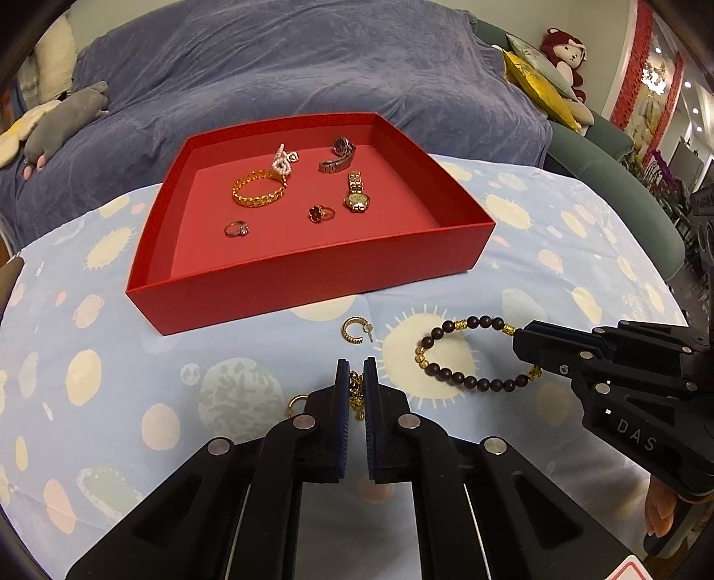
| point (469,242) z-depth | 179 mm |
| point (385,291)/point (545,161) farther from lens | point (545,161) |
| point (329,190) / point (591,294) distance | 302 mm |
